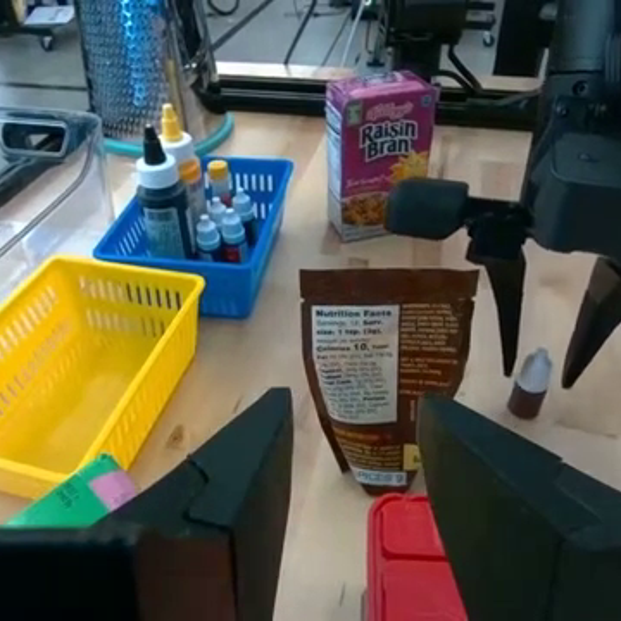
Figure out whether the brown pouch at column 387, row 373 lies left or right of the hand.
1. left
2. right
2
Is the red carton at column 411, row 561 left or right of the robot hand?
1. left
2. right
2
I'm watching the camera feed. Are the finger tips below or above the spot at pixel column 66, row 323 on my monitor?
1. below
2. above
1
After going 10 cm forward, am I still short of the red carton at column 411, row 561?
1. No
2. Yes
1
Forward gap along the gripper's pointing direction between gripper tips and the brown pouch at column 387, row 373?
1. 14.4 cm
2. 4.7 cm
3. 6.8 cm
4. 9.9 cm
1
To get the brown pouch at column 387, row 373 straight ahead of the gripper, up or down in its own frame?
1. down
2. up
1
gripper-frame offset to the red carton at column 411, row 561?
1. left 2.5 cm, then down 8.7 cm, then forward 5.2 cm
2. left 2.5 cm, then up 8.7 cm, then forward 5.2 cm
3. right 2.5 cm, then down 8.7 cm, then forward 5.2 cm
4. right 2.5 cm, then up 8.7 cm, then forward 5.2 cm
3
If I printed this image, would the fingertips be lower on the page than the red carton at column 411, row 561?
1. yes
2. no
2
